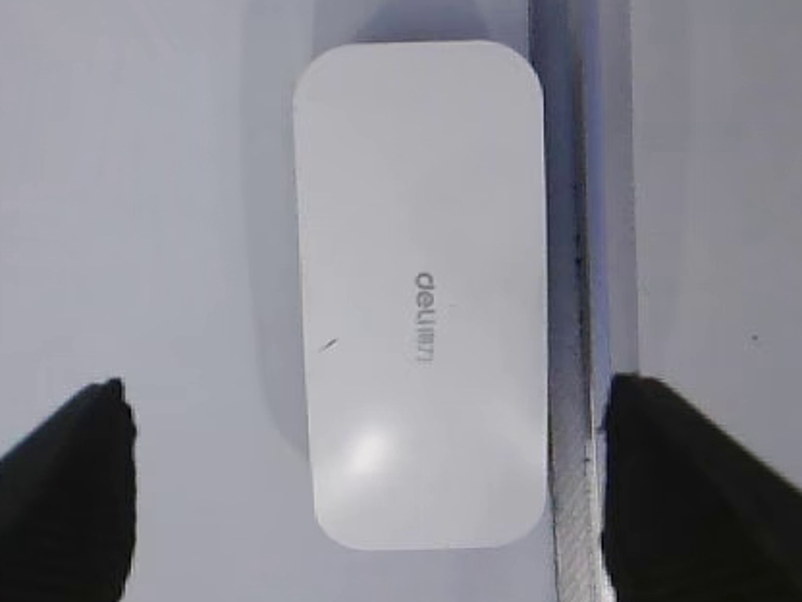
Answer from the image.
Should the TCP slide left or right to align with the eraser at (421, 298)? Answer in a sentence.
Relative to the gripper, the eraser at (421, 298) is on the right.
